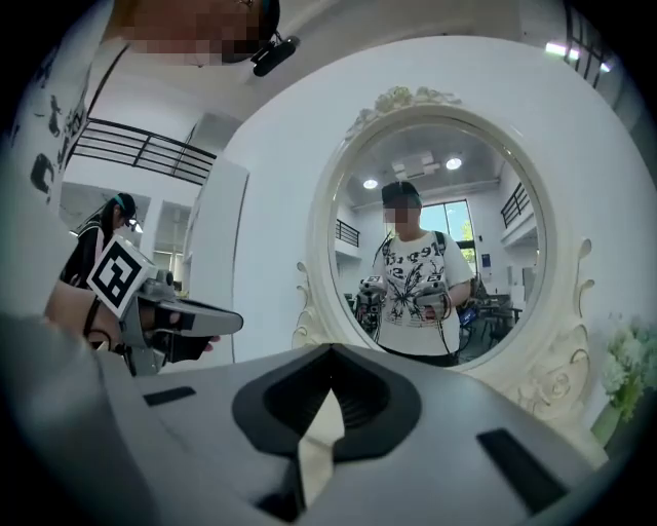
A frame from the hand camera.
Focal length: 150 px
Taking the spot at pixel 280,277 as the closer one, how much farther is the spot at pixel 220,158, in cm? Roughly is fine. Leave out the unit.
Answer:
23
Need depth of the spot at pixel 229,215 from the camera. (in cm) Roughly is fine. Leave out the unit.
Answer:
86
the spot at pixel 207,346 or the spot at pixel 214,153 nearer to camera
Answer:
spot at pixel 207,346
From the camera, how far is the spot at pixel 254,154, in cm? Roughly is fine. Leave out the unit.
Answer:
96
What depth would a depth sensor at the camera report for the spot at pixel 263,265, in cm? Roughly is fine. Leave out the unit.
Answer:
64
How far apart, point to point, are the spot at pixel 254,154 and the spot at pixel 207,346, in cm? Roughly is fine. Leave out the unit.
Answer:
132
